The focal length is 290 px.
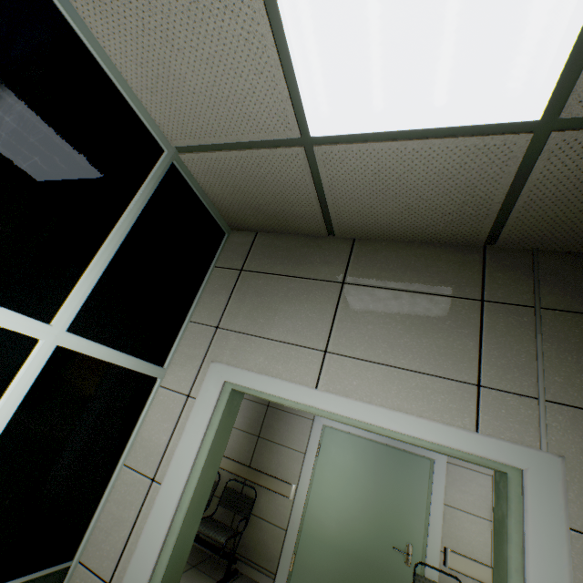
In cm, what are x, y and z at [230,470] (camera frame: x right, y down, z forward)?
(-95, 282, 459)

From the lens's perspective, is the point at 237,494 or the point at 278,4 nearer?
the point at 278,4

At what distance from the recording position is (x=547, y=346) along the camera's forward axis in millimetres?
1479

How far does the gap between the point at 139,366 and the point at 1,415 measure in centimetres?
67

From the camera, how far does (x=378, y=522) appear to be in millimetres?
3801

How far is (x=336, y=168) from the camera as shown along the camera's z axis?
5.33 ft

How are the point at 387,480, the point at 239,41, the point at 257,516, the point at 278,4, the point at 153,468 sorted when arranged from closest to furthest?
1. the point at 278,4
2. the point at 239,41
3. the point at 153,468
4. the point at 387,480
5. the point at 257,516

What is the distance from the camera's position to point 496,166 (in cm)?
135

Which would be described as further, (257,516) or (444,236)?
(257,516)

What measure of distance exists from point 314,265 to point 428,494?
368 cm

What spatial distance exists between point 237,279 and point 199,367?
2.30 ft

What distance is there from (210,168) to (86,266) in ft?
3.14

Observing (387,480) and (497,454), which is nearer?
(497,454)

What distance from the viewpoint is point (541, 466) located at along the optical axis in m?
1.26

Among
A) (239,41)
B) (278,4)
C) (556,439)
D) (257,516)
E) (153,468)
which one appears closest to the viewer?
(278,4)

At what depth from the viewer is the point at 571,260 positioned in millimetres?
1639

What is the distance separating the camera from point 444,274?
1.81 meters

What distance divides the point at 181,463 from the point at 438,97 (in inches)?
87.6

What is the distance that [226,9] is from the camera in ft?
3.65

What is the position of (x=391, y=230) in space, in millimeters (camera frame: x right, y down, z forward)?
(666, -404, 1945)

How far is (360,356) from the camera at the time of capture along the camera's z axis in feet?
5.65

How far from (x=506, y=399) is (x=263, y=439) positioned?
4062 millimetres

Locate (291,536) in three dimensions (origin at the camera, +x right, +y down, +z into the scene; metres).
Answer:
(-0.01, 3.36, 3.99)
